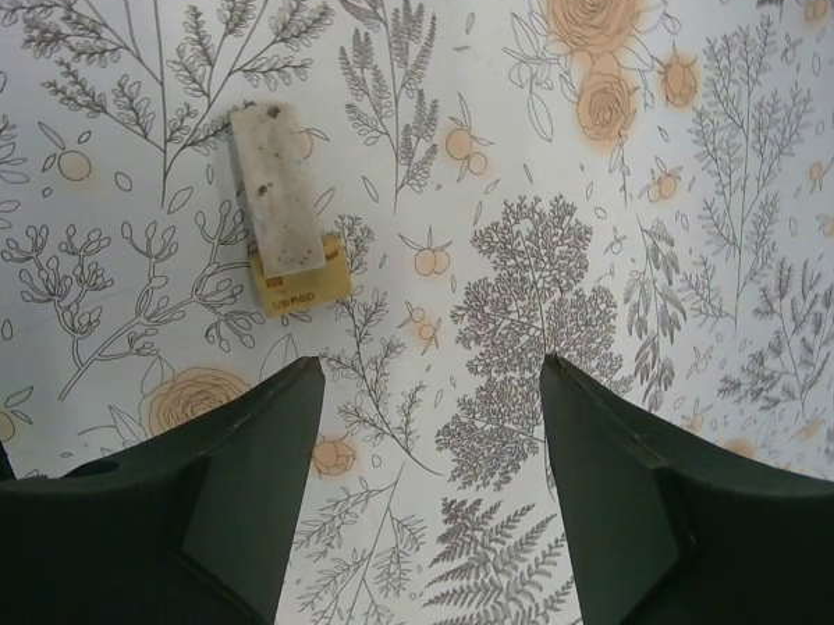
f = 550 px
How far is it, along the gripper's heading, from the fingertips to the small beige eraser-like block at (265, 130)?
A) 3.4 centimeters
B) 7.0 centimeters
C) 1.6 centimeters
B)
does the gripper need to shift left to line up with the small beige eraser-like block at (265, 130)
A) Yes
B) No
A)
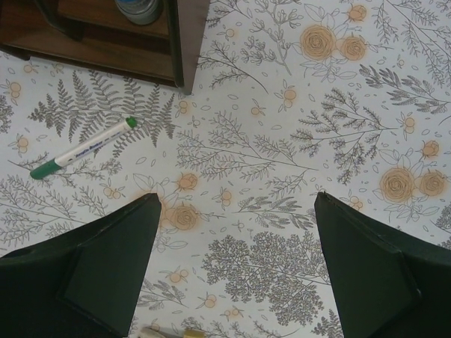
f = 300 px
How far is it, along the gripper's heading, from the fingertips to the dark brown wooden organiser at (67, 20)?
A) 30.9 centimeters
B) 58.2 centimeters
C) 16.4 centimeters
C)
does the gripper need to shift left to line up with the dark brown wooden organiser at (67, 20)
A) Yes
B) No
A)
